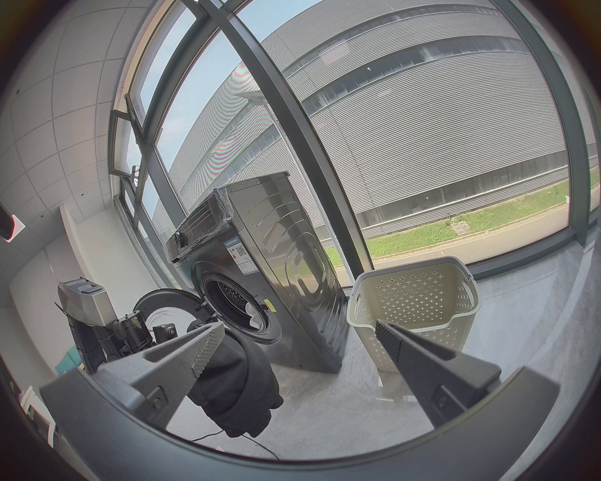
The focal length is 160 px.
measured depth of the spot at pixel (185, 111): 36.3 inches
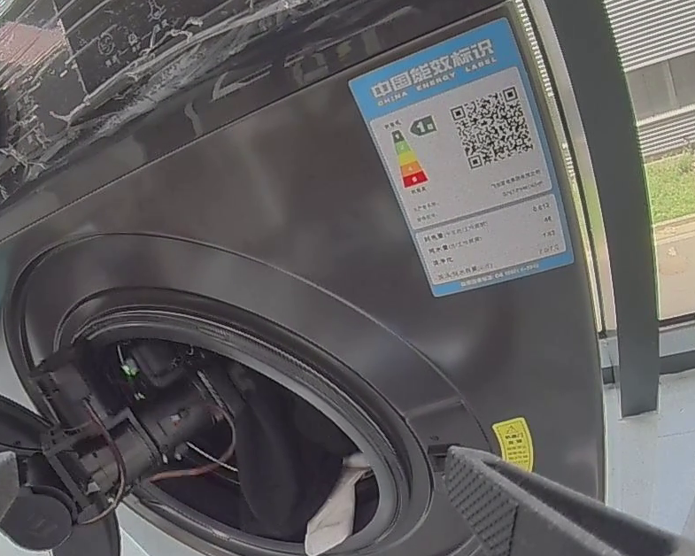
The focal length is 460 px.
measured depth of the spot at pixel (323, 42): 6.5 inches
